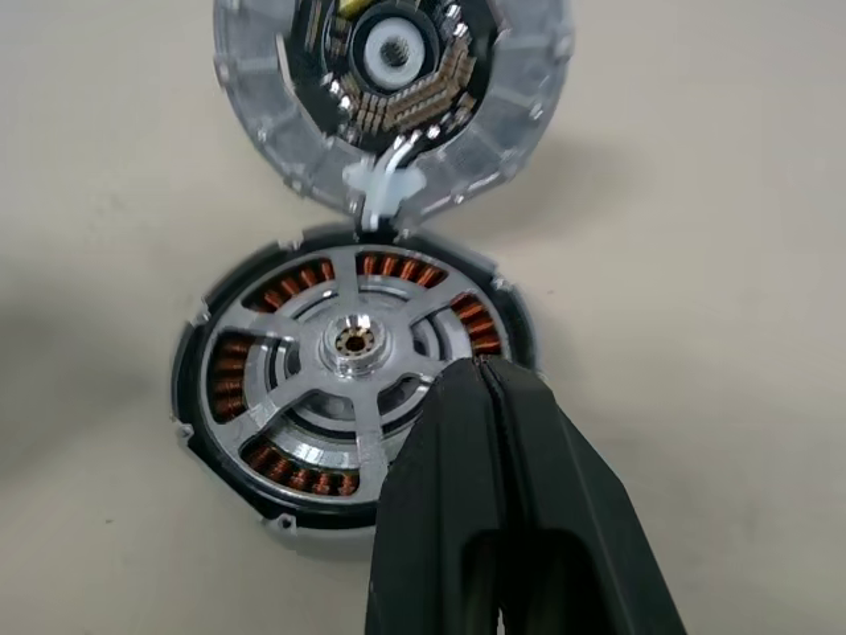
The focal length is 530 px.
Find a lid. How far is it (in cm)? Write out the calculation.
Location: (391, 109)
Opposite edges: (237, 114), (551, 114)
Size in pixels = 551 − 237 = 314 px
Actual size ≈ 8.9 cm
Distance from the camera = focal length × actual size / size in pixels = 530 × 8.9 / 314 = 15.0 cm
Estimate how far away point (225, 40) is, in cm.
13.8
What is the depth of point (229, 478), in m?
0.123
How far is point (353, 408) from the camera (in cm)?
13.2
